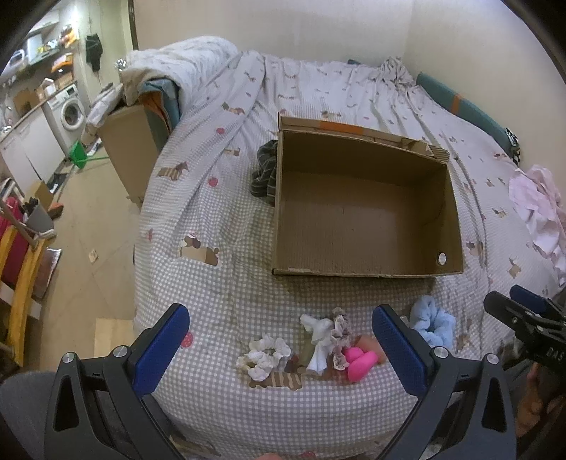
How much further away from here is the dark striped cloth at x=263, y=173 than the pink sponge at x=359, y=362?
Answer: Close to 161 mm.
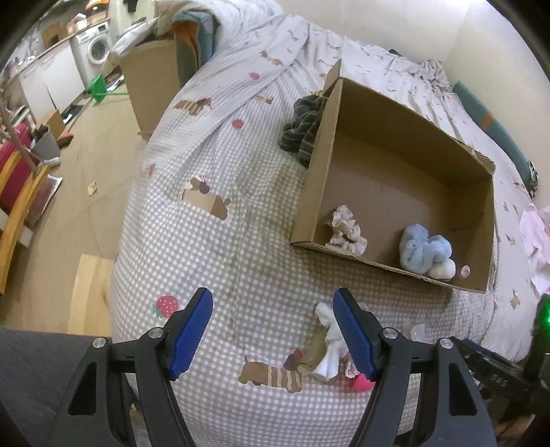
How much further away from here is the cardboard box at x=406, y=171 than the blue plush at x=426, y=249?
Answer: Close to 65 mm.
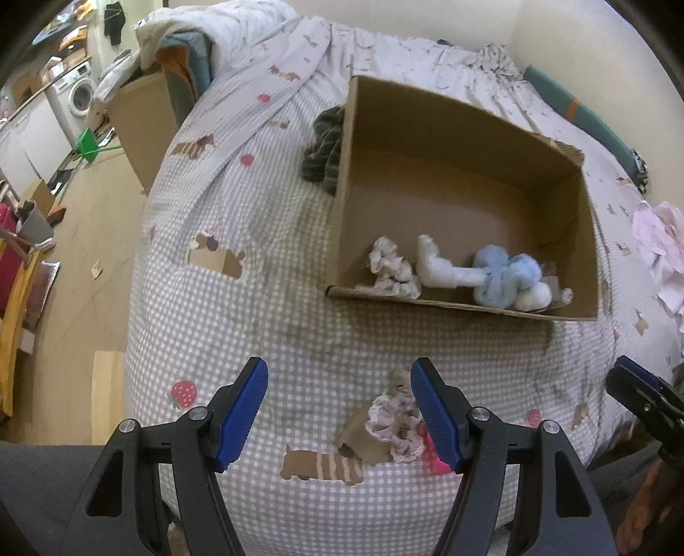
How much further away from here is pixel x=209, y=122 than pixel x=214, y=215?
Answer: Close to 60 mm.
